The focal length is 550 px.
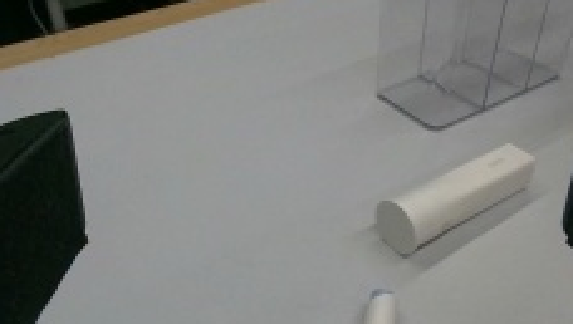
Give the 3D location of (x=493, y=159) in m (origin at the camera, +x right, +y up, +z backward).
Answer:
(0.107, 0.001, -0.280)

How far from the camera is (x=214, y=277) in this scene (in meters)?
0.252

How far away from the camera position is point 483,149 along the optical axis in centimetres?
32.3

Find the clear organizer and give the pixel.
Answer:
[488,13]

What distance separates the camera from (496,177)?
0.896ft

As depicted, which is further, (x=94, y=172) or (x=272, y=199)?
(x=94, y=172)

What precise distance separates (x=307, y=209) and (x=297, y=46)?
0.666 feet

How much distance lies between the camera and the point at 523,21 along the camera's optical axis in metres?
0.329

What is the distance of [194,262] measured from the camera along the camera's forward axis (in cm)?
26.0

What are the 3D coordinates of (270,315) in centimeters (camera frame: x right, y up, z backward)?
(-0.7, -6.6, -23.4)

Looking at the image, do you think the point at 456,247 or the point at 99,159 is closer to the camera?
the point at 456,247

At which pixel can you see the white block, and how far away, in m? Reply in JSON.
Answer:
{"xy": [456, 197], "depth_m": 0.260}

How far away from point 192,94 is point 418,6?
0.556 ft

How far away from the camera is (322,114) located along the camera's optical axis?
1.195 feet

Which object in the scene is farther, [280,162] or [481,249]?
[280,162]

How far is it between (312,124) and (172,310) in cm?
16.1

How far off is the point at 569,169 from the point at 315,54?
21.0 centimetres

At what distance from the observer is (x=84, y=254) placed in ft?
0.876

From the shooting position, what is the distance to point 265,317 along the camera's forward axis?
0.763ft
